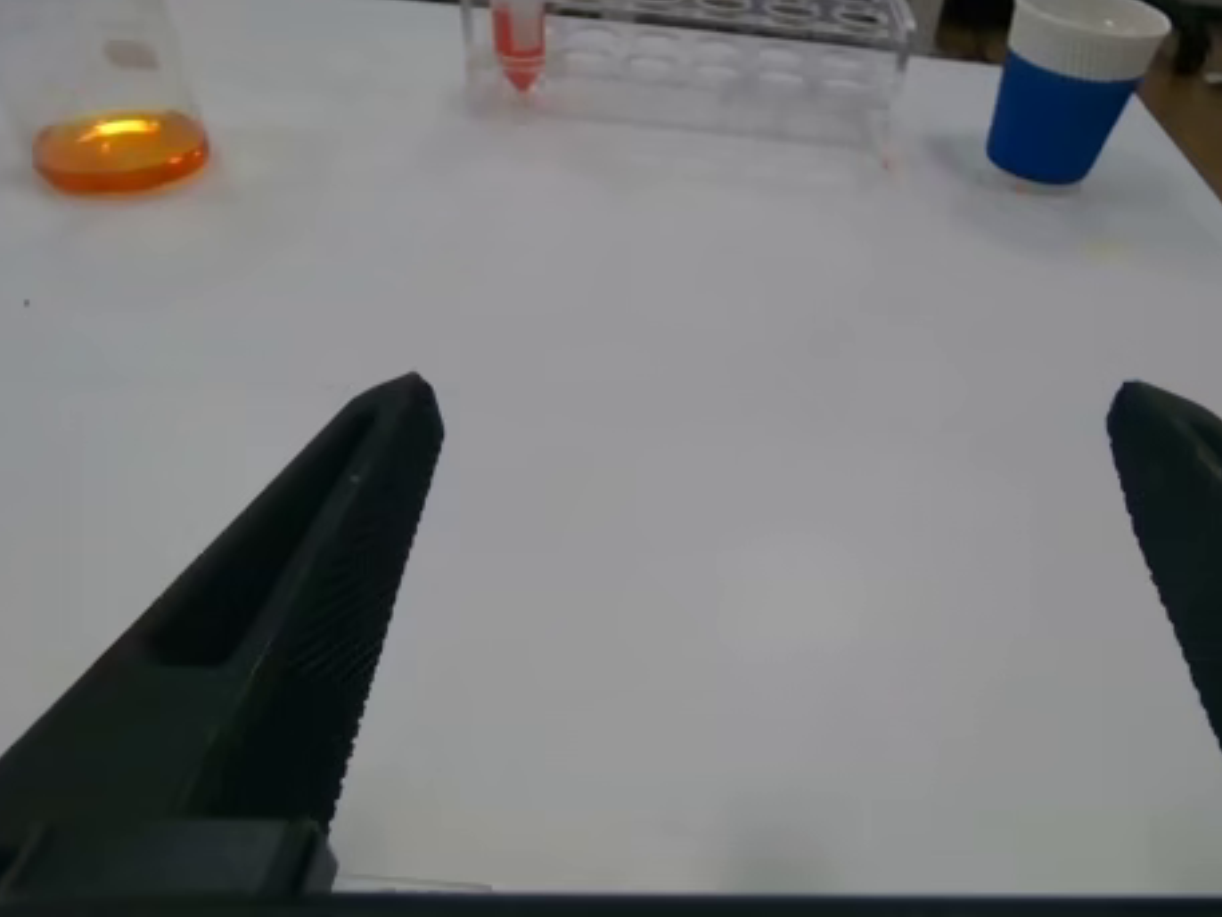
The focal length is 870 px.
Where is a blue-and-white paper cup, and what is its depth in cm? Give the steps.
Pixel: (1086, 33)
Edges: (1004, 73), (1130, 98)
Span in pixels = √((1130 − 1004)² + (98 − 73)²) = 128 px
Physical span ≈ 6.5 cm
Distance = focal length × physical span ÷ span in pixels = 870 × 6.5 ÷ 128 = 44.2 cm
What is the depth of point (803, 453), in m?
0.324
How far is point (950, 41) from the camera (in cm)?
275.4
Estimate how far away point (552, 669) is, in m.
0.251
